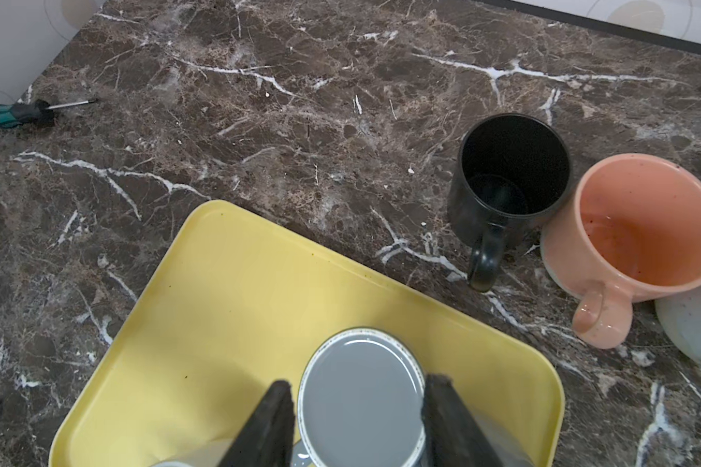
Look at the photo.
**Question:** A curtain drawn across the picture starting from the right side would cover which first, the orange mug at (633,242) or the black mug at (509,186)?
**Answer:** the orange mug

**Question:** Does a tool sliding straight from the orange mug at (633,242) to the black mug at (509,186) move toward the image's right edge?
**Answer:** no

